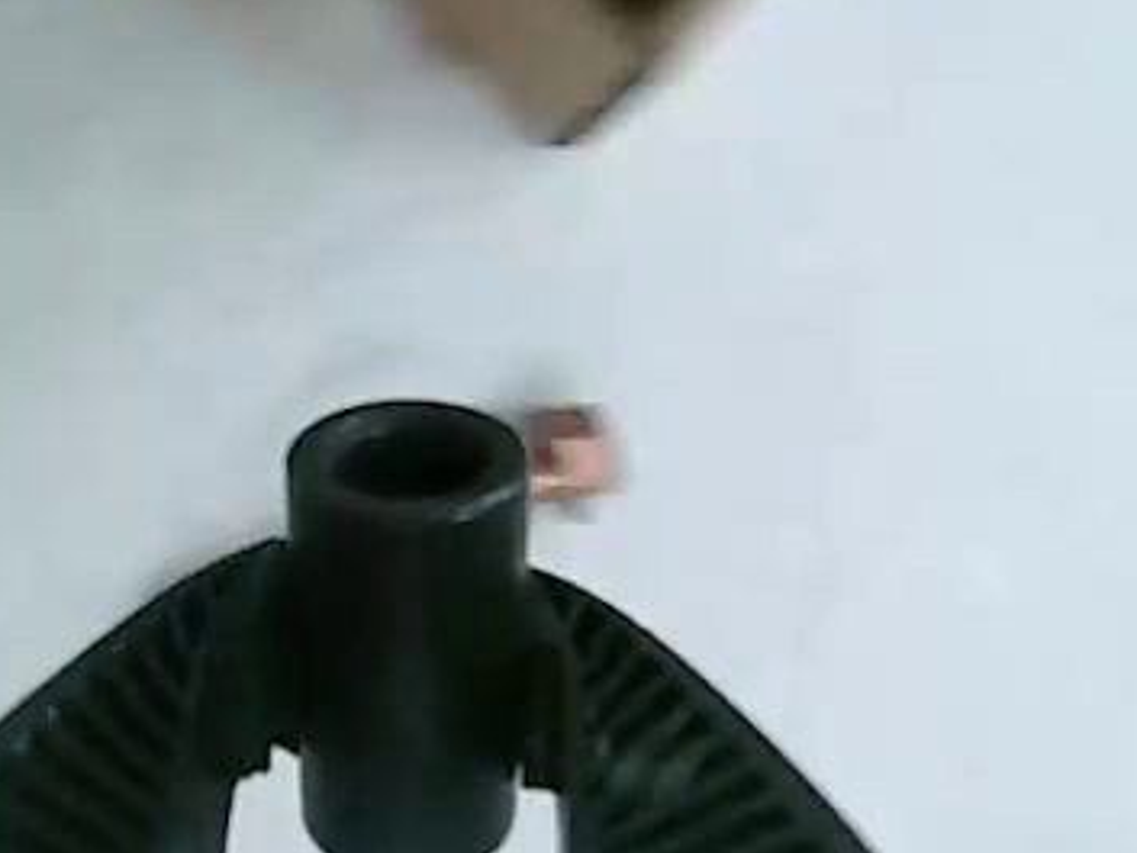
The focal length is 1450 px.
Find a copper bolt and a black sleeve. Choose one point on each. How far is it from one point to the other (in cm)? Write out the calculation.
Copper bolt: at (565, 452), depth ≈ 22.0 cm
Black sleeve: at (407, 658), depth ≈ 12.2 cm
Gap in the image plane ≈ 2.5 cm
Depth gap = 22.0 - 12.2 = 9.8 cm
Total distance = sqrt(gap in the image plane^2 + depth gap^2) = sqrt(2.5^2 + 9.8^2) = 10.1 cm
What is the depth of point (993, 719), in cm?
23.8
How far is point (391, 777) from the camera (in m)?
0.128
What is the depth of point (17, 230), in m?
0.216
